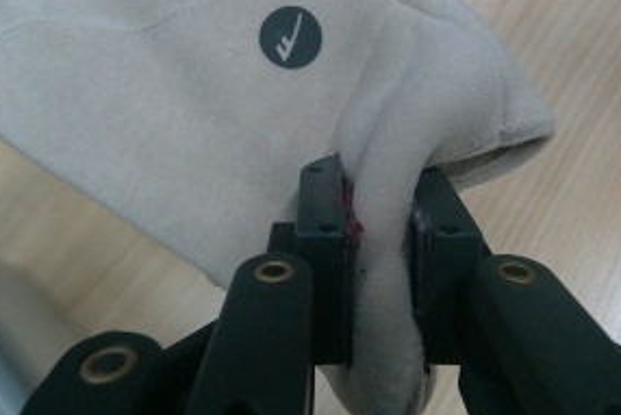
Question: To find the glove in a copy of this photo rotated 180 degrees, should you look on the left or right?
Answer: right

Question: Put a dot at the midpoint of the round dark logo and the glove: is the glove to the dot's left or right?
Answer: left

